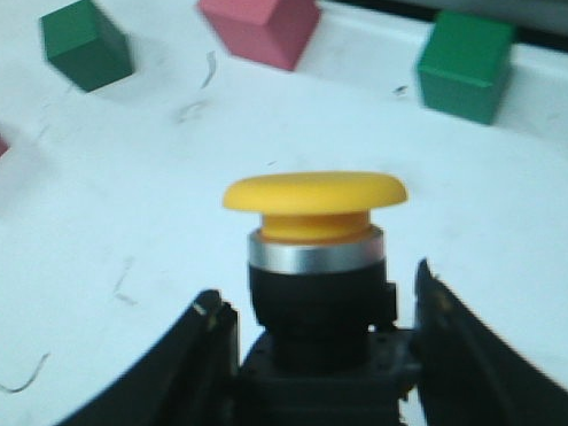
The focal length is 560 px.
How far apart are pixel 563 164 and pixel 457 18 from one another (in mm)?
111

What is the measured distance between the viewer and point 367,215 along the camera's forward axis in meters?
0.111

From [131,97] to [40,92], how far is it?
0.089 m

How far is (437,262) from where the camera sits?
0.342m

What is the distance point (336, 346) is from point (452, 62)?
0.889 feet

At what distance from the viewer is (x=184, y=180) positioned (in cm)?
41.6

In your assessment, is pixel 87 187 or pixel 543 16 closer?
pixel 543 16

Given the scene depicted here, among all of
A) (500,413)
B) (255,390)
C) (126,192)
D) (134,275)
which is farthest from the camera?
(126,192)

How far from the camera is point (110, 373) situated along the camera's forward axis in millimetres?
379

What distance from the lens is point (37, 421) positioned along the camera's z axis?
382 millimetres

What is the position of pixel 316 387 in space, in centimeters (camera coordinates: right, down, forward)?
(0.6, 2.9, 9.8)

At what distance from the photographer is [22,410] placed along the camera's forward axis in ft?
1.273

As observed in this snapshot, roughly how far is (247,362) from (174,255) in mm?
317

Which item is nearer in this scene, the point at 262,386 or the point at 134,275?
the point at 262,386

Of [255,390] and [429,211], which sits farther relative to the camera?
[429,211]

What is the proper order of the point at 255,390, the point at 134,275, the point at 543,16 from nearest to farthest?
1. the point at 255,390
2. the point at 543,16
3. the point at 134,275

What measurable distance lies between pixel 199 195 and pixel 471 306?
0.198m

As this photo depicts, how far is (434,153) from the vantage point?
0.366 meters

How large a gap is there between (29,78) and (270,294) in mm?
466

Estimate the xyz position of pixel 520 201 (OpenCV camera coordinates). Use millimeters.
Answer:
(144, -7, 339)

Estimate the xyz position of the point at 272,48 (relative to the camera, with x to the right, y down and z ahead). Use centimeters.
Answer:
(-0.8, -11.6, 39.5)

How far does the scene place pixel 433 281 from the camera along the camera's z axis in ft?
0.353

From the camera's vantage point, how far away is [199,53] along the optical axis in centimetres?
45.4
